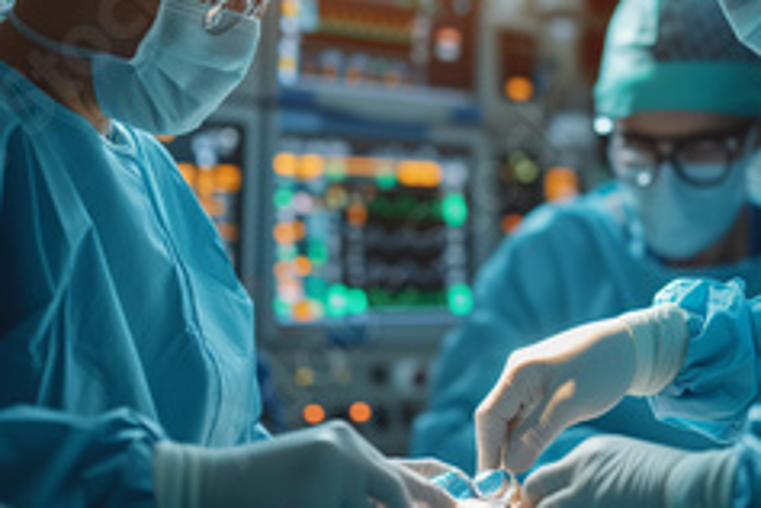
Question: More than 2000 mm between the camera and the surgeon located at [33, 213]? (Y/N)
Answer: N

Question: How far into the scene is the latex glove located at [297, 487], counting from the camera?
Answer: 899 mm

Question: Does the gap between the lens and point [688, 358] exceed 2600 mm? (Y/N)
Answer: N

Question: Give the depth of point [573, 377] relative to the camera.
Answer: 1095 mm

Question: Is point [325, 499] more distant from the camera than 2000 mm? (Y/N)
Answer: N

